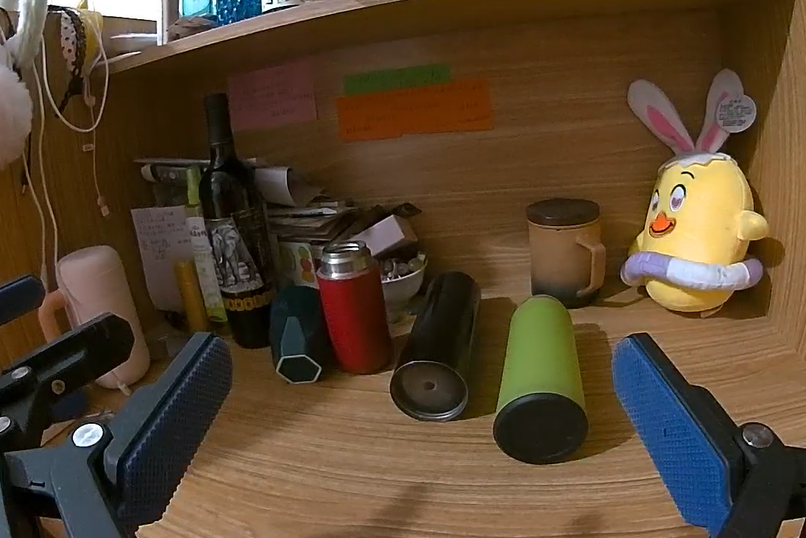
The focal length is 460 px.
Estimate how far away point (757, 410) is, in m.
0.269
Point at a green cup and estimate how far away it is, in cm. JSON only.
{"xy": [540, 424], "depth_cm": 27.6}
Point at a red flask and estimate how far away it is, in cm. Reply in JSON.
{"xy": [348, 275], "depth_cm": 41.1}
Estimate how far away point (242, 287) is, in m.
0.479
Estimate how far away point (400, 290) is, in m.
0.549
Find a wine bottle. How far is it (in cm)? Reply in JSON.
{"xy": [230, 198], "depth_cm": 46.5}
